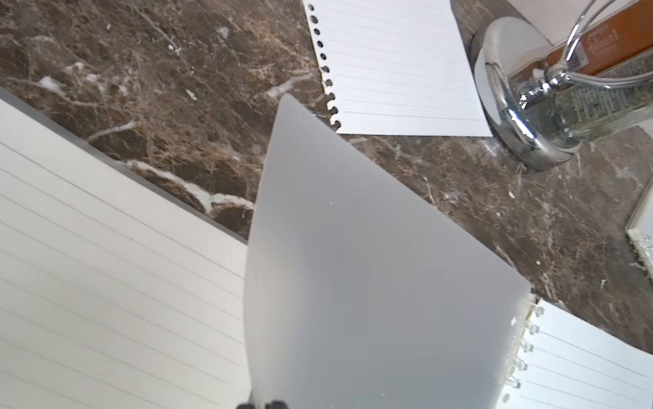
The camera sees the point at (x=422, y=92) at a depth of 32.7 centimeters.
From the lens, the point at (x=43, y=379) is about 12.6 centimeters away.
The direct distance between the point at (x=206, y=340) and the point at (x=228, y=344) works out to 1.1 centimeters.
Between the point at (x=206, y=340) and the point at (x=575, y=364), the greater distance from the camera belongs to the point at (x=575, y=364).
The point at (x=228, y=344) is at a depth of 17.3 centimeters.
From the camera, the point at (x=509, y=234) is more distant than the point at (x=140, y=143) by 16.8 centimeters.
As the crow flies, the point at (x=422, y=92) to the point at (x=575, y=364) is 22.3 centimeters.
